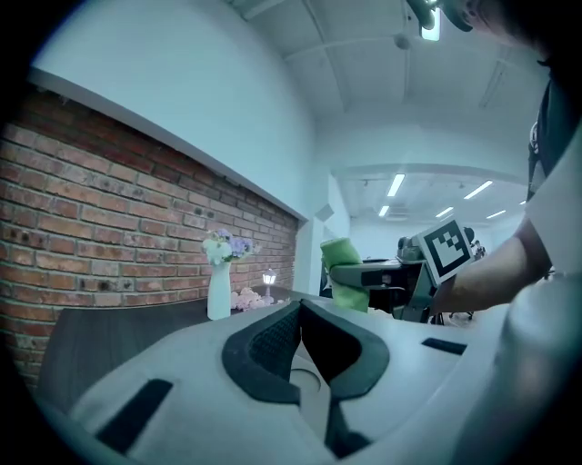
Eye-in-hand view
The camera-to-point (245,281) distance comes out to 877 millimetres.
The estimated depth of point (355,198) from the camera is 4223 millimetres.
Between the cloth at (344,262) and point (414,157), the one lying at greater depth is point (414,157).
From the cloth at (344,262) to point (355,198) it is 4609 millimetres.
